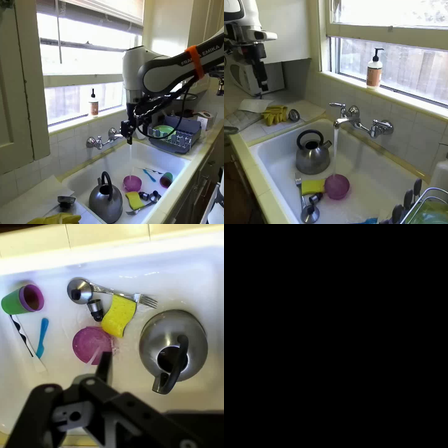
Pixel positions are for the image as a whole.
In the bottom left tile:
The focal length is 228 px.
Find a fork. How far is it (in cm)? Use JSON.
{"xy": [144, 299], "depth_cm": 63.5}
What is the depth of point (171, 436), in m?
0.072
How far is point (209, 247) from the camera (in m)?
0.508
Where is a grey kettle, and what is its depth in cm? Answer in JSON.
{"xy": [173, 345], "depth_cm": 55.0}
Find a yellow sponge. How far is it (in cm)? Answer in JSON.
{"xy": [118, 315], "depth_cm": 65.5}
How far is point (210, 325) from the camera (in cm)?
63.8
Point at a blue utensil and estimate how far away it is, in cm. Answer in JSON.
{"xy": [42, 337], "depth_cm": 74.2}
